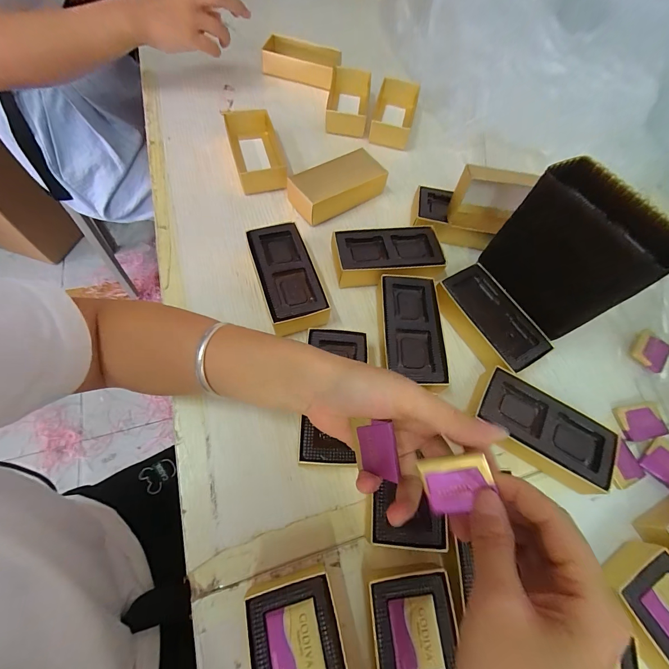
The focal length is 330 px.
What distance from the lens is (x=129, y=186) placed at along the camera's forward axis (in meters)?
0.695

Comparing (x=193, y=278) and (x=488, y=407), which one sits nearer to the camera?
(x=488, y=407)

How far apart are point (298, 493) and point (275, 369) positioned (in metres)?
0.114

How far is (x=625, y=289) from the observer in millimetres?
272

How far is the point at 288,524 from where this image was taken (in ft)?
0.833

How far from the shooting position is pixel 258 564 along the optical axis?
242 mm

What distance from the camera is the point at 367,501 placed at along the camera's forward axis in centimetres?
26.6

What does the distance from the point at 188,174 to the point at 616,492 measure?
1.855 ft

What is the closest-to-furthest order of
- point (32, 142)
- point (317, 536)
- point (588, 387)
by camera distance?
point (317, 536)
point (588, 387)
point (32, 142)

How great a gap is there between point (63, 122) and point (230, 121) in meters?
0.459

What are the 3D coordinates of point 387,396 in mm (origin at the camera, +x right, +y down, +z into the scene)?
(30, 36, 186)

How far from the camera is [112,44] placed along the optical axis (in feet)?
1.421

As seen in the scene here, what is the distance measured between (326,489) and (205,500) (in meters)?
0.096

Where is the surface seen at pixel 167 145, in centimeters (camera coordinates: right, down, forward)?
(-22.1, -24.9, 43.0)

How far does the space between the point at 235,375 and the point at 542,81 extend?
0.493 metres

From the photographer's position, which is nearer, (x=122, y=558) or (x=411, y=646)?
(x=411, y=646)

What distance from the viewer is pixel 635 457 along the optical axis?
0.298 meters

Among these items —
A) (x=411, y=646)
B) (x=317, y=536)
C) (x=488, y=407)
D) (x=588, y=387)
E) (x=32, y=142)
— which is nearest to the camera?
(x=411, y=646)

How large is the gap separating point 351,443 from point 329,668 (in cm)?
13.1

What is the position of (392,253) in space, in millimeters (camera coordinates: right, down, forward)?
(64, -89, 359)

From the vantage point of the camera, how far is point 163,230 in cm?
37.1

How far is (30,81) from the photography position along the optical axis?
42.8 cm

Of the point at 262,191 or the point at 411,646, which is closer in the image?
the point at 411,646
